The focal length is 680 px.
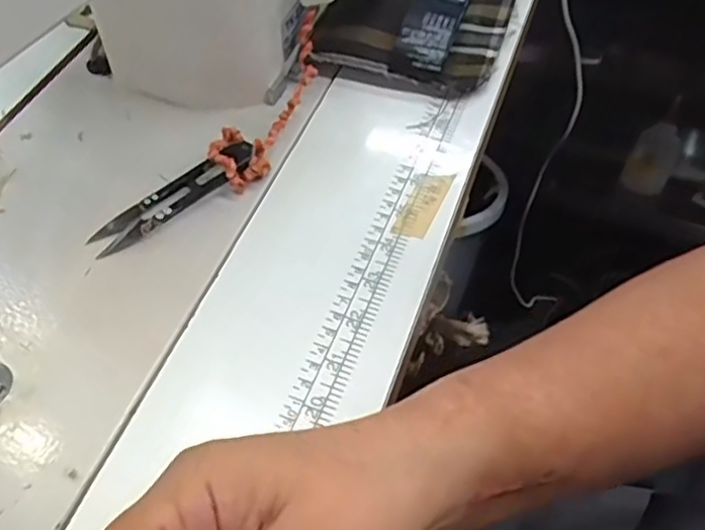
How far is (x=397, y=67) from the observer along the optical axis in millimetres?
437

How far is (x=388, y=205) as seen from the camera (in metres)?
0.388

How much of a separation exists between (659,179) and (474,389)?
0.981 metres

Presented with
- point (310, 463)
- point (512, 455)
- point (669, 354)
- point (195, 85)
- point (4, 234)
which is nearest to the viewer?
point (310, 463)

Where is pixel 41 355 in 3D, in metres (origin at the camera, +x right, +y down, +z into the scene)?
(-0.152, 0.044, 0.337)

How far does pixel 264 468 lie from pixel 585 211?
107.3cm

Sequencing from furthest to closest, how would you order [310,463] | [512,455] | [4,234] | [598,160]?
1. [598,160]
2. [4,234]
3. [512,455]
4. [310,463]

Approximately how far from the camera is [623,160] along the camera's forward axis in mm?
1118

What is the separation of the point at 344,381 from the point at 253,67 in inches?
8.23

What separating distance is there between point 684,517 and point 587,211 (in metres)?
0.952

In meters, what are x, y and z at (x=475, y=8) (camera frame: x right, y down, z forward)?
(0.092, -0.190, 0.499)

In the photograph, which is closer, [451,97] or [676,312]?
[676,312]

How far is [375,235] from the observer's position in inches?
14.76

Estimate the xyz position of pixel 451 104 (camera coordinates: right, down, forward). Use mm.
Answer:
(63, -103, 433)

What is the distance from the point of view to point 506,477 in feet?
0.828

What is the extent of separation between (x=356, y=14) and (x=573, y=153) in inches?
28.50

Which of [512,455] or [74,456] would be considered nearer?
[512,455]

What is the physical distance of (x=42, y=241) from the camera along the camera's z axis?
1.234ft

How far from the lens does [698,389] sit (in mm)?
287

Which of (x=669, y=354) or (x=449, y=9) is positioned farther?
(x=449, y=9)

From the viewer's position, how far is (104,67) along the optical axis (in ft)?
1.489

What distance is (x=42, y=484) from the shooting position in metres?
0.299

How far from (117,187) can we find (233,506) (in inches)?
9.84
